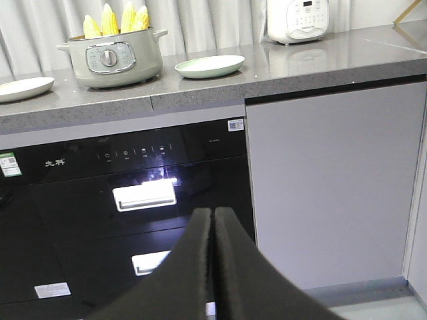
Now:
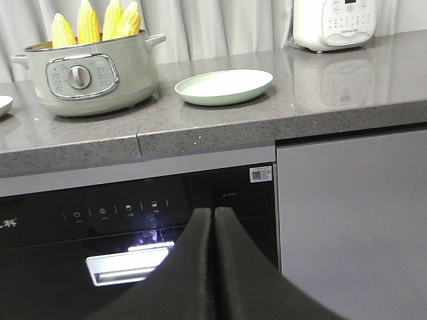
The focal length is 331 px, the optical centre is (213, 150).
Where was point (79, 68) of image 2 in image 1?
[109, 51]
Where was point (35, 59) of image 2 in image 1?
[75, 46]
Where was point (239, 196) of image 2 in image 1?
[221, 141]
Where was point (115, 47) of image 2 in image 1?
[132, 37]
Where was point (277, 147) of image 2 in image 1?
[246, 105]
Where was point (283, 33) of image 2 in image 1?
[260, 31]
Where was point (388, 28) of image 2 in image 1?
[344, 26]
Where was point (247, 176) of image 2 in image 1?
[226, 126]
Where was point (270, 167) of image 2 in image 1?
[242, 120]
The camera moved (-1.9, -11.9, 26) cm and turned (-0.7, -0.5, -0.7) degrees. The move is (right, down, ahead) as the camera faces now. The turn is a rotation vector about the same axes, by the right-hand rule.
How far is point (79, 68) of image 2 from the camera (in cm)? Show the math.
Match in image 1: (109, 51)
Lens distortion: small
Corrected for the turn = (109, 51) rotated by (0.7, 0.5, 0.7) degrees = (113, 46)
Disparity in x = 113 - 79 = 34 px
Pixels from centre = 113 - 213 = -100 px
Depth = (focal length * move right - pixels from centre * move ahead) / disparity = (331 * (-1.9) - (-100) * 26) / 34 = (-628.9 - (-2600)) / 34 = 1971.1 / 34 = 58.0 cm
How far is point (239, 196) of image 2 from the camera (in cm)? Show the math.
Match in image 1: (221, 141)
Lens distortion: small
Corrected for the turn = (221, 141) rotated by (0.7, 0.5, 0.7) degrees = (224, 137)
Disparity in y = 137 - 196 = -59 px
Pixels from centre = 137 - 150 = -13 px
Depth = (focal length * move down - pixels from centre * move ahead) / disparity = (331 * (-11.9) - (-13) * 26) / (-59) = (-3938.9 - (-338)) / (-59) = -3600.9 / (-59) = 61.0 cm
